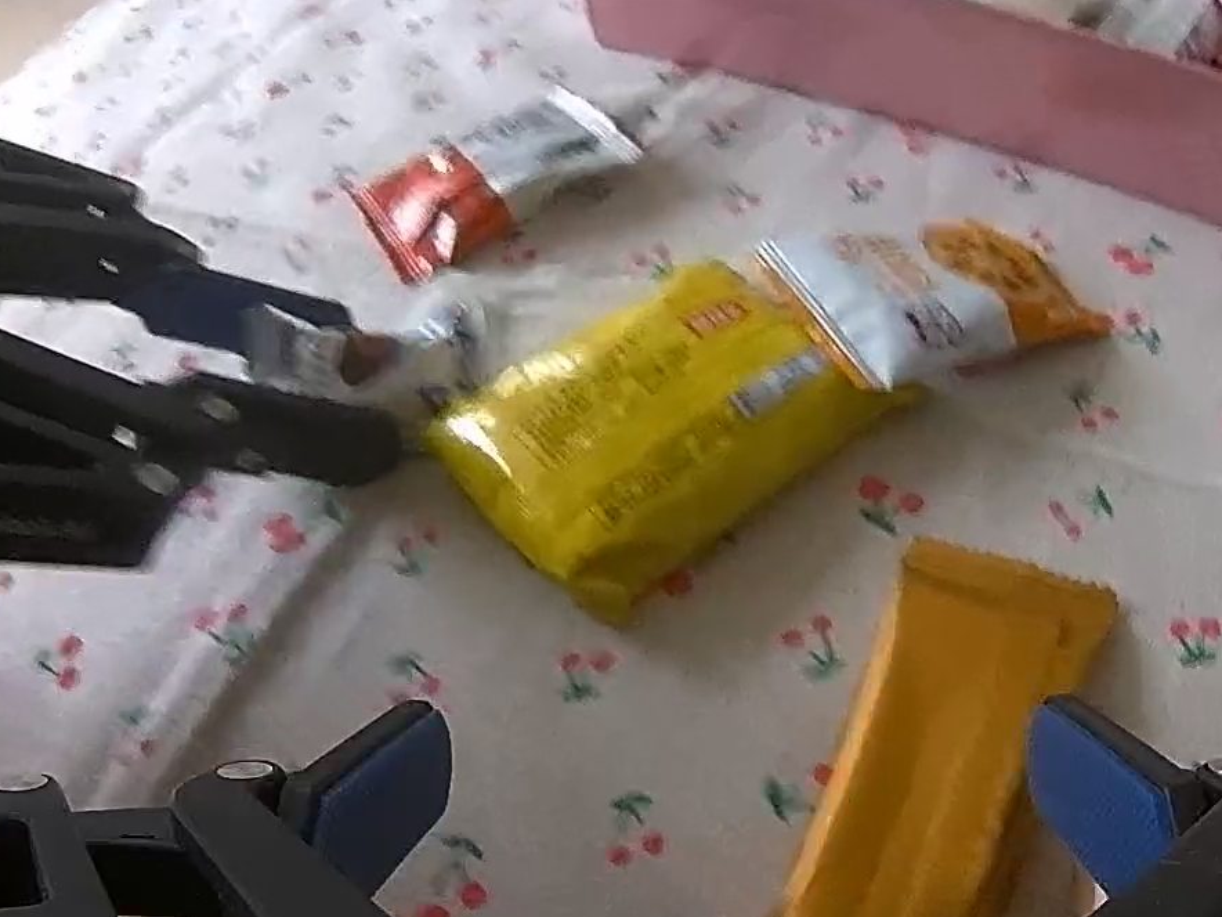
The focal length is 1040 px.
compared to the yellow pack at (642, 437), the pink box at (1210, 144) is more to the right in this shot.
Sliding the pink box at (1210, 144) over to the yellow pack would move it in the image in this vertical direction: down.
